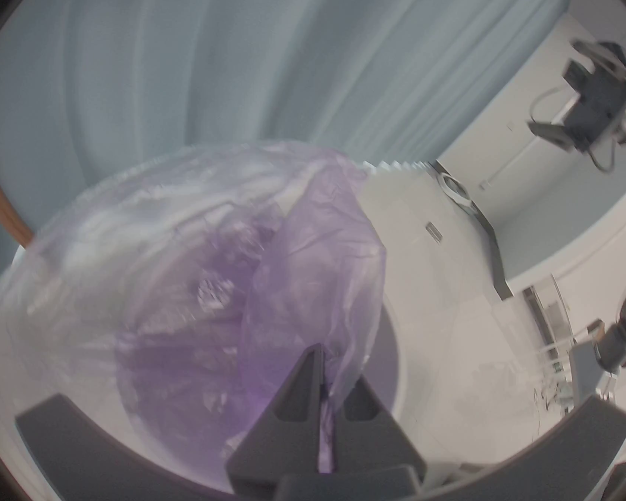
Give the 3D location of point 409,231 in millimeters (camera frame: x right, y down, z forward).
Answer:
(406, -80, 761)

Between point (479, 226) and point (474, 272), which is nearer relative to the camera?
point (474, 272)

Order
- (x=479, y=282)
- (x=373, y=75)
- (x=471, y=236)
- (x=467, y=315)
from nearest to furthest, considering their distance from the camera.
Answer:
(x=373, y=75) → (x=467, y=315) → (x=479, y=282) → (x=471, y=236)

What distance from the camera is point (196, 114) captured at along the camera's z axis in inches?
9.65

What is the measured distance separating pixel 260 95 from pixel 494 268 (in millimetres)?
1712

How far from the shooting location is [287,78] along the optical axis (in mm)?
305

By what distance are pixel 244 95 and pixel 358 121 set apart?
388 mm

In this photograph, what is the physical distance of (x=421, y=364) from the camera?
0.44m

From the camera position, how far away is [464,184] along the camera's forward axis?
1.59m

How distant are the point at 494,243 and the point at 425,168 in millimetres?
960

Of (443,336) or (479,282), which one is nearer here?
(443,336)

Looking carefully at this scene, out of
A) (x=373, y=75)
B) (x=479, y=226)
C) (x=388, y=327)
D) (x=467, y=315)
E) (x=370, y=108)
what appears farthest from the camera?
(x=479, y=226)

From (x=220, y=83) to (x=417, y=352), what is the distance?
722 millimetres

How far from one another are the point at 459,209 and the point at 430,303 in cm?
130.2

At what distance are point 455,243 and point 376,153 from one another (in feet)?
2.25

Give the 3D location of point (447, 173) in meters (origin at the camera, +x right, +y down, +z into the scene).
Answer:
(1.394, -0.795, 1.663)

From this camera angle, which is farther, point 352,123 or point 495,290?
point 495,290

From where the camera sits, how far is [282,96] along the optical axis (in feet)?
1.11

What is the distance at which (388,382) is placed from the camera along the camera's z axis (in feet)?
0.49

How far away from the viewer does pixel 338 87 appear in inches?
12.22

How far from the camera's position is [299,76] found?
30.2cm

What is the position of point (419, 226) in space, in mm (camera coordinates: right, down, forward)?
(495, -111, 825)

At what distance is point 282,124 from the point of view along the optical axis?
39.0cm
